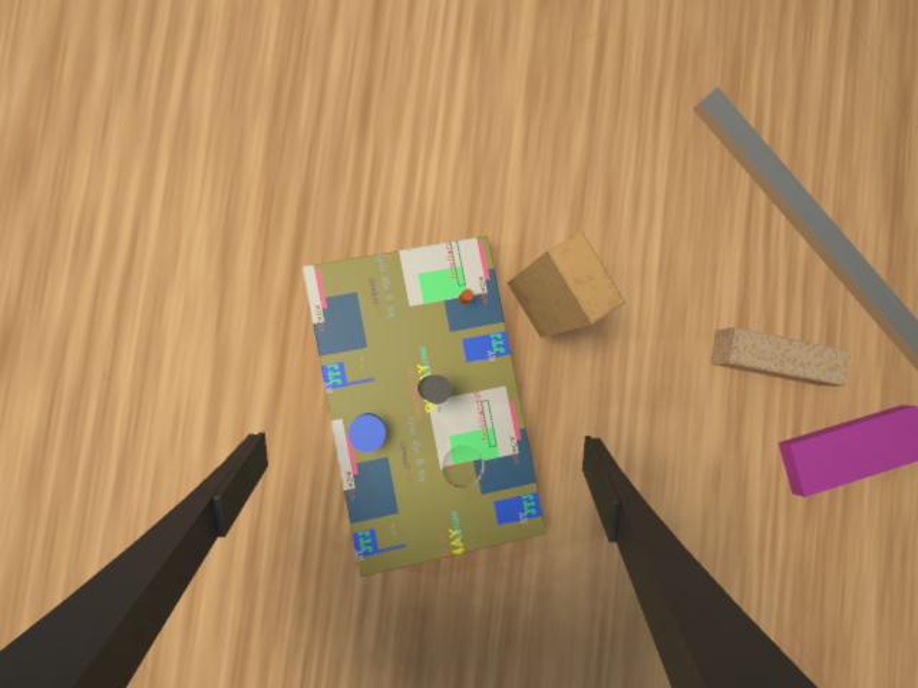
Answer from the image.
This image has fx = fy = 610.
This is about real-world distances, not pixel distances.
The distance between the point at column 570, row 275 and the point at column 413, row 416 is 0.085 meters.
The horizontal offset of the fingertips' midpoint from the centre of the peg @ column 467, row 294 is 0.057 meters.
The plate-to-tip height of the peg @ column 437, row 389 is 0.033 meters.
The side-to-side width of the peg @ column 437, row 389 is 0.010 meters.
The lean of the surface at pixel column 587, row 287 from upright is 90 degrees.
